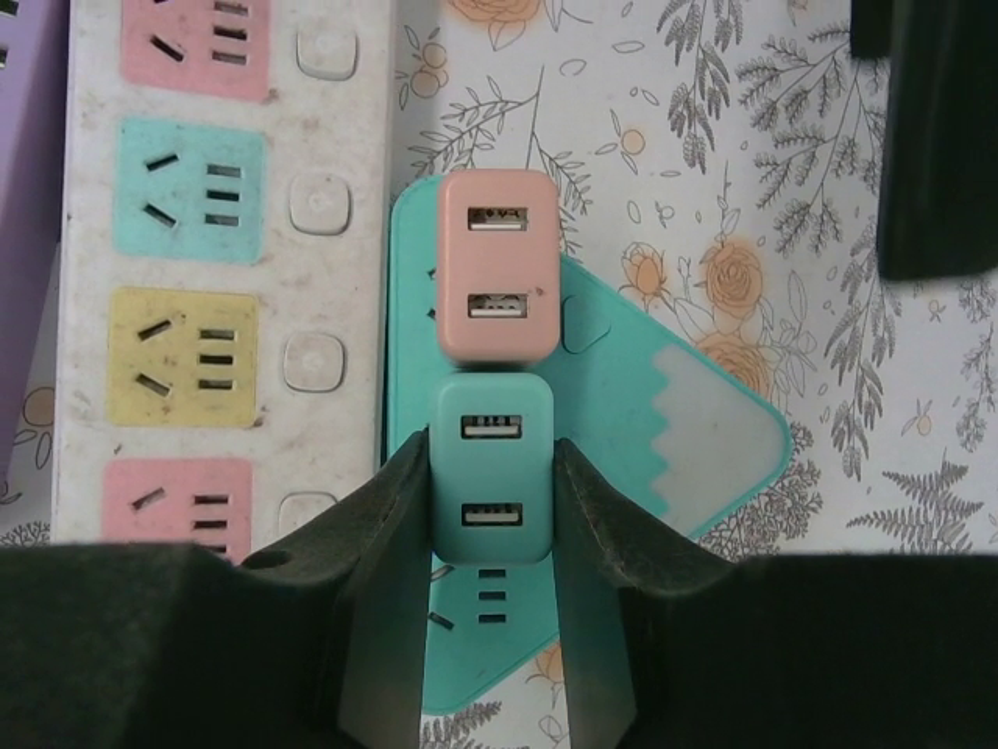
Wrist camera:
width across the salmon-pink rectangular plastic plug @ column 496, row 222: 1.0 inches
